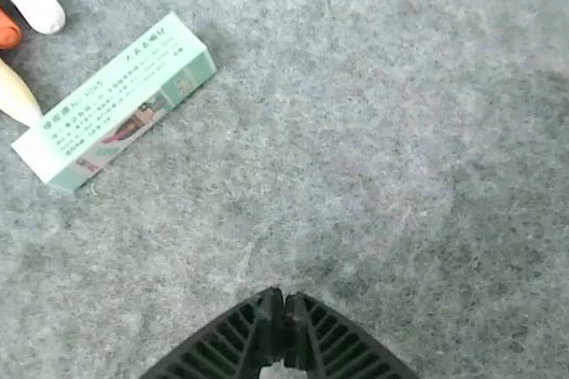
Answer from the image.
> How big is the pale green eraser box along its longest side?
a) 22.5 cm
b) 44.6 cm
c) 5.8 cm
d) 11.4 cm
c) 5.8 cm
